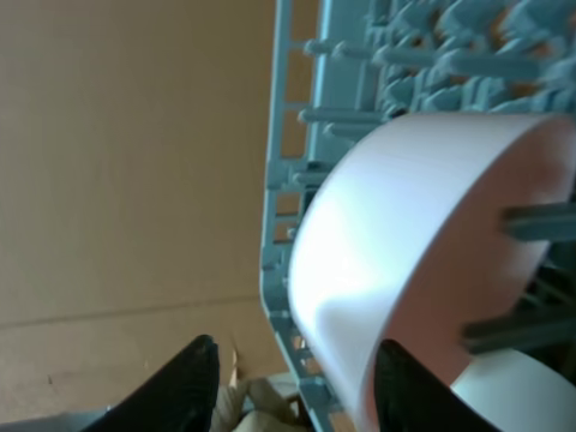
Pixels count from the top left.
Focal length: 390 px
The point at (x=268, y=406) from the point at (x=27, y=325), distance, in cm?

about 153.8 centimetres

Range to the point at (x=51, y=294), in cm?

about 45.5 centimetres

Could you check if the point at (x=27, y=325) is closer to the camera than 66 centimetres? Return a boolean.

true

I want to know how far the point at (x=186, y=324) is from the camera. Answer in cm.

about 52.7 centimetres

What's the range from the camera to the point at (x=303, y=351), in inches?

about 14.3 inches

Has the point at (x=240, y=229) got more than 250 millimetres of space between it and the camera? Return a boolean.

true

